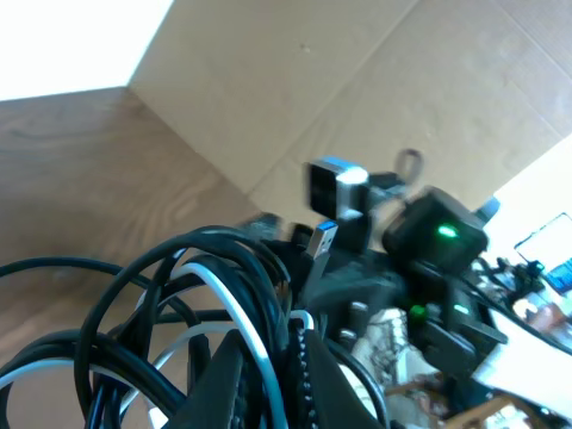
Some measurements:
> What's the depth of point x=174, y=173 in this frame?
~85.0 centimetres
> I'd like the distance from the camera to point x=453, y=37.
~76.9 centimetres
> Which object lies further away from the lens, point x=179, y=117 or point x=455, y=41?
Point x=179, y=117
